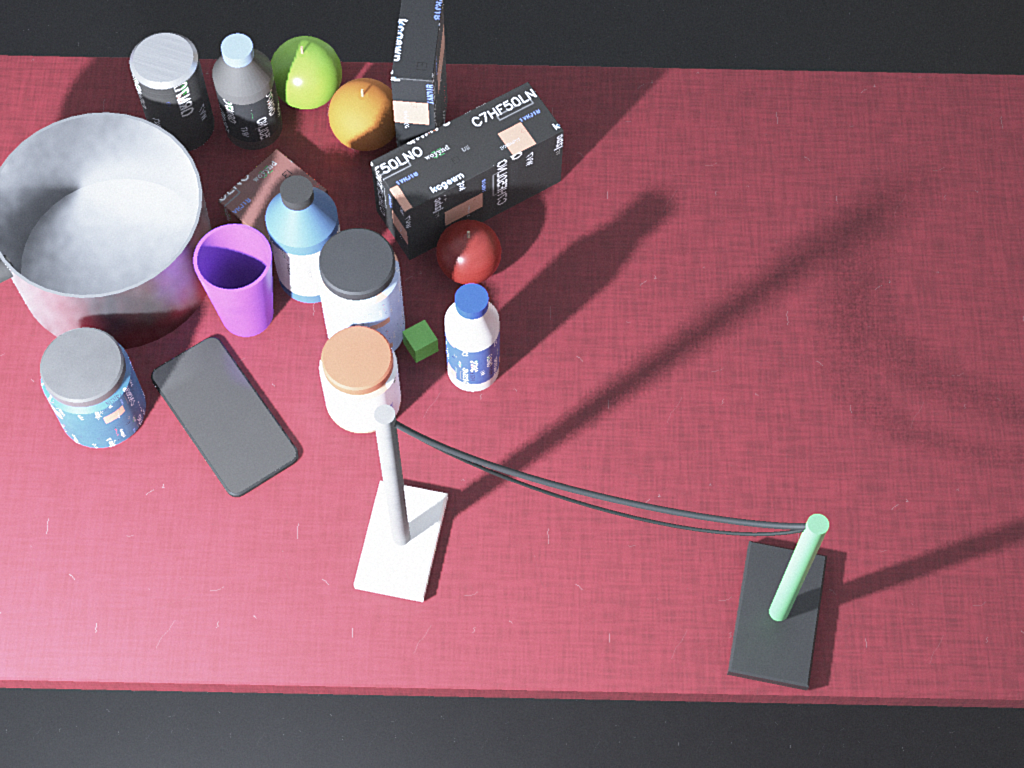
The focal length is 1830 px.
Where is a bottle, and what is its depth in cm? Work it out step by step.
Position in the image: (247, 94)
Endpoints: (218, 97), (275, 85)
Span in pixels = sqrt((275 - 218)^2 + (97 - 85)^2) = 58 px
Actual span ≈ 5.7 cm
Depth = focal length * actual span / span in pixels = 1830 * 5.7 / 58 = 179.8 cm
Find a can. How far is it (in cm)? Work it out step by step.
Position in the image: (173, 87)
Endpoints: (141, 101), (204, 83)
Span in pixels = sqrt((204 - 141)^2 + (101 - 83)^2) = 66 px
Actual span ≈ 6.3 cm
Depth = focal length * actual span / span in pixels = 1830 * 6.3 / 66 = 174.7 cm
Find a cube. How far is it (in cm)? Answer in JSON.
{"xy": [420, 341], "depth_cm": 174.8}
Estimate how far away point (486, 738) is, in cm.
249.6
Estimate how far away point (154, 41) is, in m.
1.775
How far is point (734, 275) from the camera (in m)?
1.809
